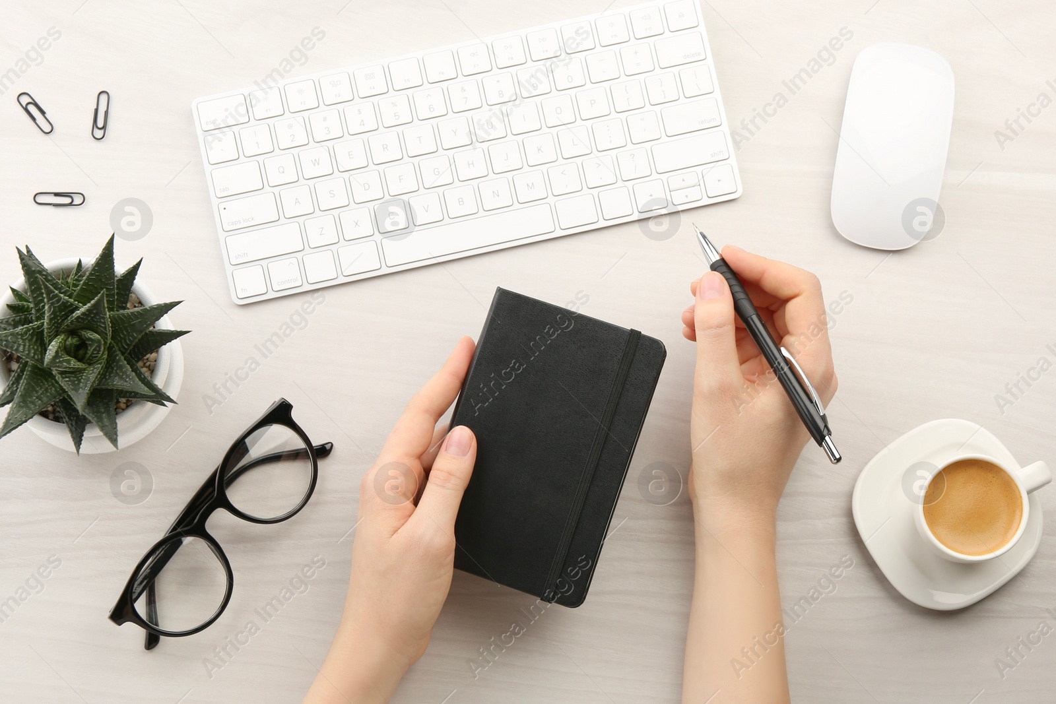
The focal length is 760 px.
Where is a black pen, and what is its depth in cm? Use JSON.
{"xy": [775, 353], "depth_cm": 37.4}
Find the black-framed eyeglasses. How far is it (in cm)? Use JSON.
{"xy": [190, 548], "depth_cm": 40.3}
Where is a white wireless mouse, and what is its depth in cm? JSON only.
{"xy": [892, 147], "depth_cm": 40.9}
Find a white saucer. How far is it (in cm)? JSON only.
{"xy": [902, 533], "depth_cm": 41.0}
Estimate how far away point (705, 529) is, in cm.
40.6
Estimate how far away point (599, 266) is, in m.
0.420
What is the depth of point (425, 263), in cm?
40.6
